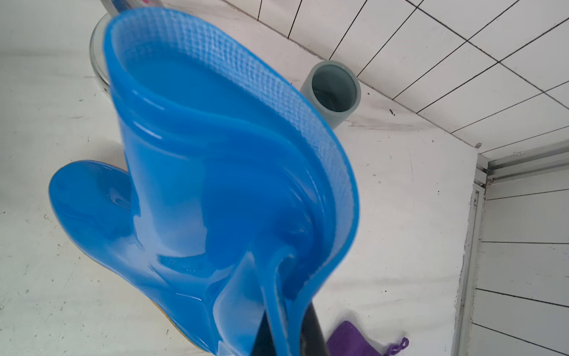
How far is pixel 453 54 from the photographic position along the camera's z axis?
1.107 ft

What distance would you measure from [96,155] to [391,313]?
432mm

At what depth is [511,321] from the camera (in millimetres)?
374

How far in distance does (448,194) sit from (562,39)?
0.772 ft

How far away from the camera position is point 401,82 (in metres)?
0.409

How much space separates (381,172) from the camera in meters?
0.403

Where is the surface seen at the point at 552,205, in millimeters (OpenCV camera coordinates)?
(439, 42, 405)

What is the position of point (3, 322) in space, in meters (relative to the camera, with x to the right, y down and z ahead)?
(-0.273, 0.130, 0.253)

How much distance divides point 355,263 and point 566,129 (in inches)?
14.57

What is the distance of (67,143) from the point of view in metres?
0.298

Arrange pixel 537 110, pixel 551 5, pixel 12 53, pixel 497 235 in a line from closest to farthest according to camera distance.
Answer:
pixel 551 5 < pixel 12 53 < pixel 537 110 < pixel 497 235

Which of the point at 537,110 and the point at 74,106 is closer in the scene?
the point at 74,106

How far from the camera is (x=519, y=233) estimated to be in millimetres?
427

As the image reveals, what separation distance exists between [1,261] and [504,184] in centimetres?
74.5

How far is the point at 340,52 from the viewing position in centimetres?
40.3

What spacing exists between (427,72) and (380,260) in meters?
0.275

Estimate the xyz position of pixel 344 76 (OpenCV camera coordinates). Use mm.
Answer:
(81, -128, 335)

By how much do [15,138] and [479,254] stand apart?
2.307 ft

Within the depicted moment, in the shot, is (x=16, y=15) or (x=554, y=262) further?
(x=554, y=262)

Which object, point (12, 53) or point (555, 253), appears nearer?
point (12, 53)

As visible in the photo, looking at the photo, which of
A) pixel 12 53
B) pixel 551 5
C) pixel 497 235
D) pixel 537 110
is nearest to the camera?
pixel 551 5

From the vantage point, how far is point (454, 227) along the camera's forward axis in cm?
41.9

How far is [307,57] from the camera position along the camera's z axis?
41.1 cm
